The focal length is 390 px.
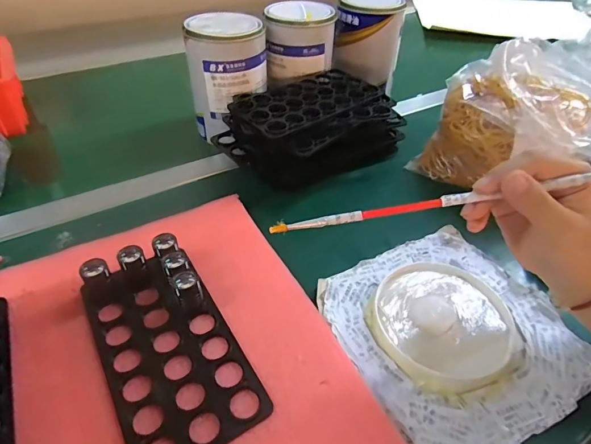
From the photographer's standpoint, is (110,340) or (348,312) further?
(348,312)

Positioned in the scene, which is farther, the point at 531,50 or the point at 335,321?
the point at 531,50

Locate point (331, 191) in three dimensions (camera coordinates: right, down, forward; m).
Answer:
(0.045, -0.038, 0.490)

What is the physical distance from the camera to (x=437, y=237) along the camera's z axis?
440 mm

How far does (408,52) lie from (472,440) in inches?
37.47

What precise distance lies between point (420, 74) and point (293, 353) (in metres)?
0.903

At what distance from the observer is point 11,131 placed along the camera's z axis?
57.5 centimetres

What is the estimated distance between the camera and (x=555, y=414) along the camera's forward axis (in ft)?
1.000

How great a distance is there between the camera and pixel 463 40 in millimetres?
950

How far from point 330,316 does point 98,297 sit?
21.0cm

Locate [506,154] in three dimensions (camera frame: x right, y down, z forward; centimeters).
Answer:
(24.1, -7.7, 45.2)

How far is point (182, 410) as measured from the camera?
0.291 m

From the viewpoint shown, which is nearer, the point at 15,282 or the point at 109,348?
the point at 109,348

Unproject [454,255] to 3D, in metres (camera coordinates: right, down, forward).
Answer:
(0.170, 0.036, 0.423)

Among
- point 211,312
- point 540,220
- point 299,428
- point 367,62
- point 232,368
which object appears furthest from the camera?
point 367,62

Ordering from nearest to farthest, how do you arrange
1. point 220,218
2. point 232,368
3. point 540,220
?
point 540,220
point 232,368
point 220,218

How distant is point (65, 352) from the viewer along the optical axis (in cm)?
32.2

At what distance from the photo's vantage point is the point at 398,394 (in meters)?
0.315

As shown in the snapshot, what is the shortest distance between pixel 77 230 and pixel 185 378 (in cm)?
23.6

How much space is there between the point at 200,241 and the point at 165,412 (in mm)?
174

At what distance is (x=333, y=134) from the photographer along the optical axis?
476 mm

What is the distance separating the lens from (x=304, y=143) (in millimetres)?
457

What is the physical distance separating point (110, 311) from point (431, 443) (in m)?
0.283
